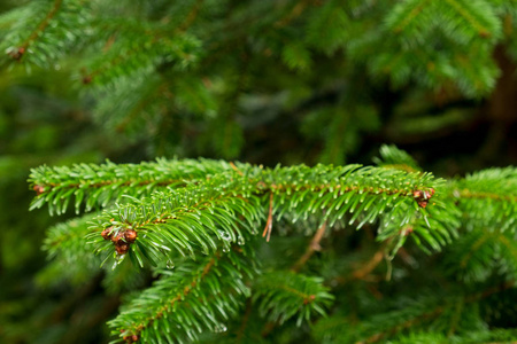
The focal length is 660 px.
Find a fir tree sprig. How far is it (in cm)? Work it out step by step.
Location: (112, 180)
Endpoints: (33, 189), (229, 166)
Span in the image = sqrt((229 - 33)**2 + (189 - 166)**2) = 197 px
Physical span ~ 11.2 cm
Distance from the camera = focal length * physical span / span in the image = 660 * 11.2 / 197 = 37.5 cm
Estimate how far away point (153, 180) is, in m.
0.38
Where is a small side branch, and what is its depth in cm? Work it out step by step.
Location: (269, 220)
Endpoints: (267, 241), (271, 193)
Span in the image = sqrt((271 - 267)**2 + (241 - 193)**2) = 48 px
Physical span ~ 2.9 cm
Distance from the camera = focal length * physical span / span in the image = 660 * 2.9 / 48 = 39.9 cm
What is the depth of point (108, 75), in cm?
48.8
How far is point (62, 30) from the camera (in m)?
0.45
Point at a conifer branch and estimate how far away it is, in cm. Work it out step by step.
Location: (291, 297)
Endpoints: (253, 296), (332, 298)
Span in the image = sqrt((332 - 253)**2 + (298 - 296)**2) = 79 px
Physical span ~ 4.8 cm
Distance from the camera = focal length * physical span / span in the image = 660 * 4.8 / 79 = 40.1 cm
